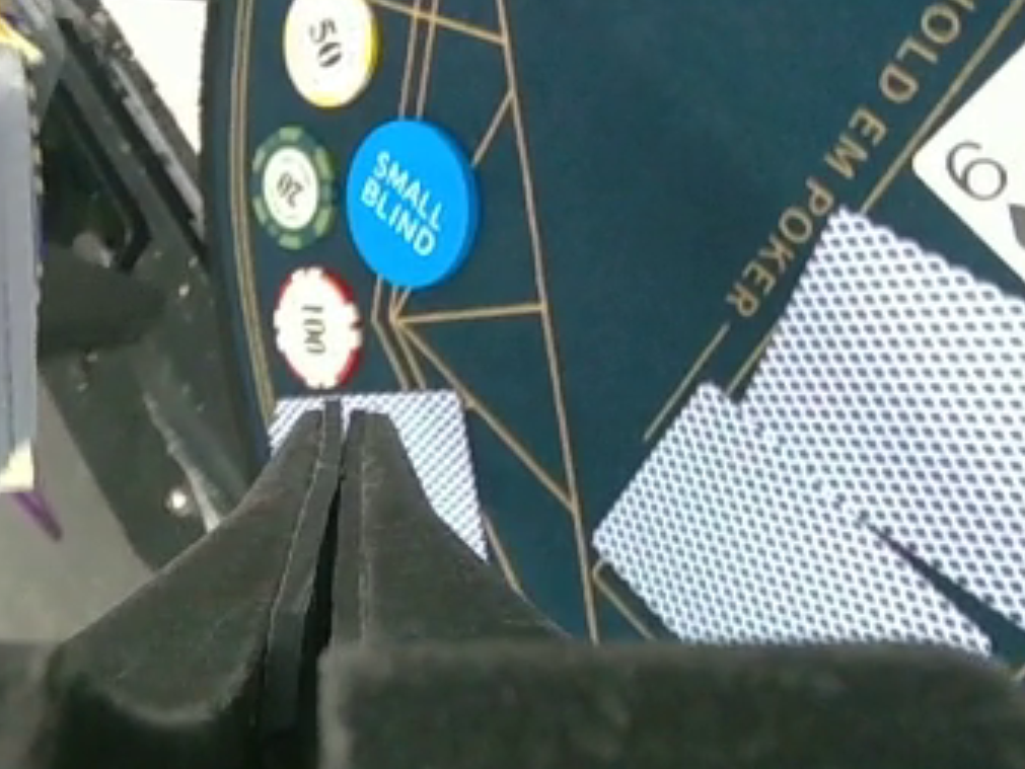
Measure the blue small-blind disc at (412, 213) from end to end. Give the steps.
Actual span ≈ 5.1 cm
Edge pixels: (412, 120), (412, 290)
Span in the image = 290 − 120 = 170 px
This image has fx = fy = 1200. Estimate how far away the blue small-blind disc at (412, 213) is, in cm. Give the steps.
Distance from the camera = focal length × actual span ÷ span in the image = 1200 × 5.1 ÷ 170 = 36.0 cm
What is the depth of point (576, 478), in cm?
33.5
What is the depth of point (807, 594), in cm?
28.8
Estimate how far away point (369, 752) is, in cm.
3.2
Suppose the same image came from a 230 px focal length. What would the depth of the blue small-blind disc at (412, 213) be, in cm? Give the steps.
Distance from the camera = focal length × actual span ÷ span in the image = 230 × 5.1 ÷ 170 = 6.9 cm
